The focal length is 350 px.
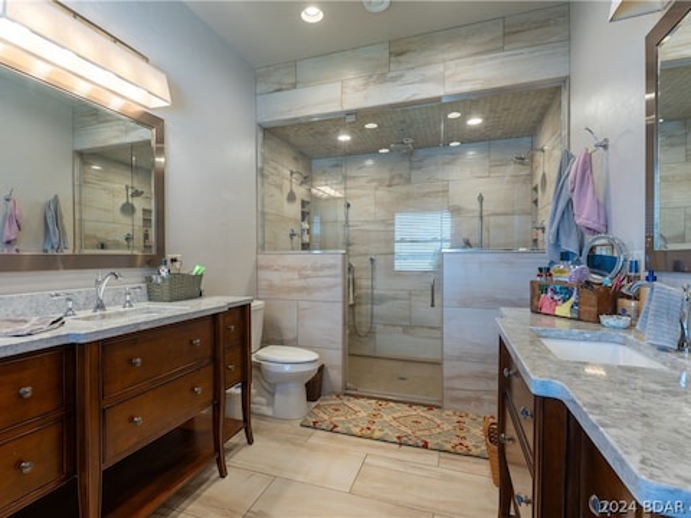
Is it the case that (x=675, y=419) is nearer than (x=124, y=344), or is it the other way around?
(x=675, y=419)

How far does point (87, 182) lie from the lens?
1.68 m

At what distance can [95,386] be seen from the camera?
1.12 m

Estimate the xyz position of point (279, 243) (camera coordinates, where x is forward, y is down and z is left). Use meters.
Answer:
(3.33, -0.15, 0.65)

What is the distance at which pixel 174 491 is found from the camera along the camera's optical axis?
1.49m

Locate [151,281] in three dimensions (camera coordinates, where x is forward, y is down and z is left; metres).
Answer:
(1.95, 0.13, 1.14)

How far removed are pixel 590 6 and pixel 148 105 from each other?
2.54 m

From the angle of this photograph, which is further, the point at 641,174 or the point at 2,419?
the point at 641,174

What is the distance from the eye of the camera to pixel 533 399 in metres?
0.89

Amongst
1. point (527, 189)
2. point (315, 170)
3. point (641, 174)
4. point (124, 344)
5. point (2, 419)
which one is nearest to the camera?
point (2, 419)

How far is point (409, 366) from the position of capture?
367cm

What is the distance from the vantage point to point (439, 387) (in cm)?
299

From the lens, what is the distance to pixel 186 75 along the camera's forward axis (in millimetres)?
2268

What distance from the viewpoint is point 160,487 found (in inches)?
58.2

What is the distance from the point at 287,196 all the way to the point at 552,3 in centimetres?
254

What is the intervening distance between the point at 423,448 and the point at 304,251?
5.83ft

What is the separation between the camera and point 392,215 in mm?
3887

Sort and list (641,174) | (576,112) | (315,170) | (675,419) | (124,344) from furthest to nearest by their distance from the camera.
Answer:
(315,170)
(576,112)
(641,174)
(124,344)
(675,419)

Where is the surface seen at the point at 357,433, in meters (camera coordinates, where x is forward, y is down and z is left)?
(2.27, 1.14, -0.07)

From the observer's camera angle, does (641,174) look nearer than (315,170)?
Yes

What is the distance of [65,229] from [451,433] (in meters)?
2.50

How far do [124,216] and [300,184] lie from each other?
2146 millimetres

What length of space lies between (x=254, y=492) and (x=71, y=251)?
148 cm
